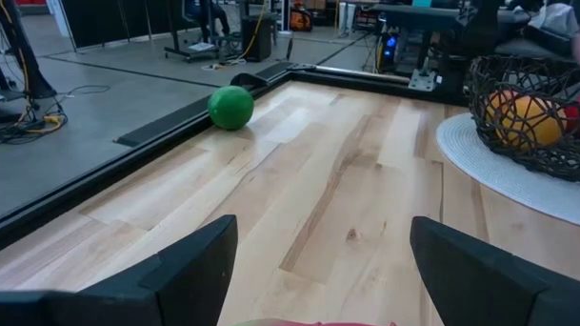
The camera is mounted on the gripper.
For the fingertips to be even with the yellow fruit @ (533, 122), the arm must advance 31 centimetres.
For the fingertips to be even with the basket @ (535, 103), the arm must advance 31 centimetres.
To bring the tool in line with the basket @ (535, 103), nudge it right.
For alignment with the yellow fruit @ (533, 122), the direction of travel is right.
